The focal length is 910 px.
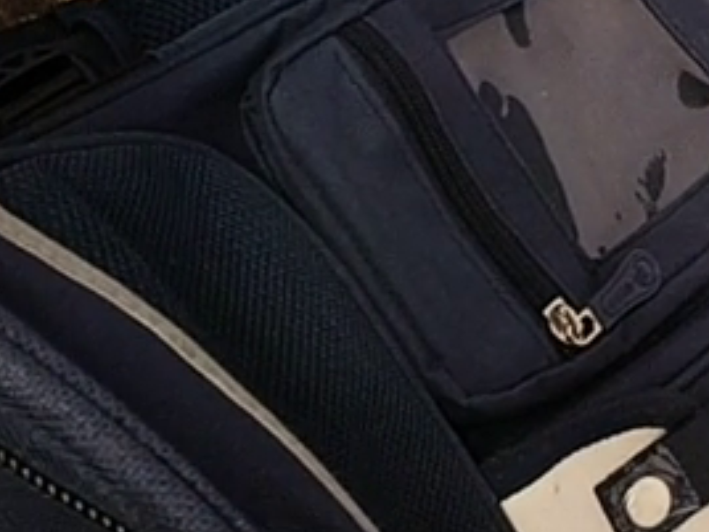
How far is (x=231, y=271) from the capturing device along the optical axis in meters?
0.19

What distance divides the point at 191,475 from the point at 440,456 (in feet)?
0.38

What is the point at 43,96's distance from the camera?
0.747 ft

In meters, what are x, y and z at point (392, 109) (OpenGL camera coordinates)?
(0.010, 0.042, -0.240)

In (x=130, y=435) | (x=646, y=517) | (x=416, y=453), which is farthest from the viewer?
(x=646, y=517)

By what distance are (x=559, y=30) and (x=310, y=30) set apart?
8.1cm

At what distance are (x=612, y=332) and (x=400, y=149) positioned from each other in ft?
0.25

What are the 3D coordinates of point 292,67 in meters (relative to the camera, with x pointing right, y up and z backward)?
(-0.016, 0.052, -0.233)

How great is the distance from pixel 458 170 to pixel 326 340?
0.07 meters

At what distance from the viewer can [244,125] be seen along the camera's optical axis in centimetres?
22.7

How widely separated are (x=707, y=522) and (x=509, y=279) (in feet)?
0.29

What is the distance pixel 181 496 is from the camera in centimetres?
8.5

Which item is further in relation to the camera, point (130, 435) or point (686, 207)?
point (686, 207)

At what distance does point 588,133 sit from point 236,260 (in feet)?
0.40

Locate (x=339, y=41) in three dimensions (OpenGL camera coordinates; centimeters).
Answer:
(-0.4, 6.1, -24.1)

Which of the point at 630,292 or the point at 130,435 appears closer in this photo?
the point at 130,435

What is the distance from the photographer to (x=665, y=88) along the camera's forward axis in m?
0.28

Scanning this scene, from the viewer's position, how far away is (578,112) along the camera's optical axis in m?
0.26

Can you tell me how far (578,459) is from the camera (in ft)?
0.74

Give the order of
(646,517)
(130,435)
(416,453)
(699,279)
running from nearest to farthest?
(130,435), (416,453), (646,517), (699,279)

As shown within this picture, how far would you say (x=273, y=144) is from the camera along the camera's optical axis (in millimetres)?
223

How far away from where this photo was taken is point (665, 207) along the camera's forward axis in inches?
10.33
